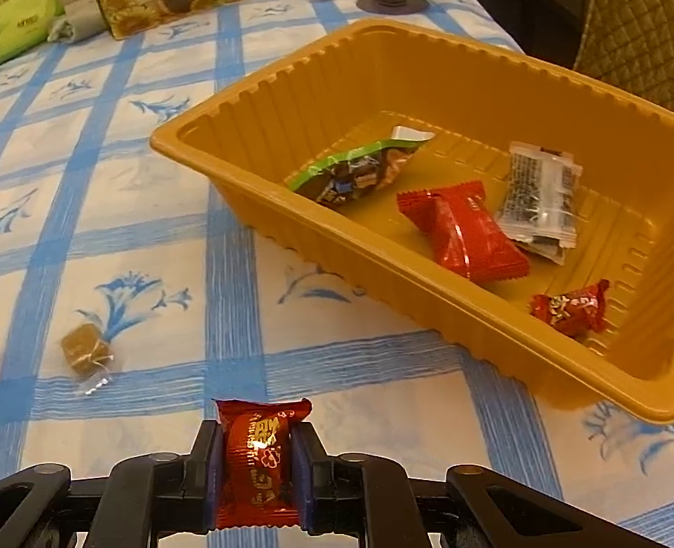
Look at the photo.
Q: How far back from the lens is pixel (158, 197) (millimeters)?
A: 331 millimeters
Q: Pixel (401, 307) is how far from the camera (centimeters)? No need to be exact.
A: 25 centimeters
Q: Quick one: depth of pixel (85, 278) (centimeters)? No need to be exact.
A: 28 centimeters
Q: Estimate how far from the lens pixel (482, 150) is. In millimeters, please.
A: 345 millimeters
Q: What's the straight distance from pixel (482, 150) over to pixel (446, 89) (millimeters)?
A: 49 millimeters
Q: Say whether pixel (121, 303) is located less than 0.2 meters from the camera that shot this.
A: no
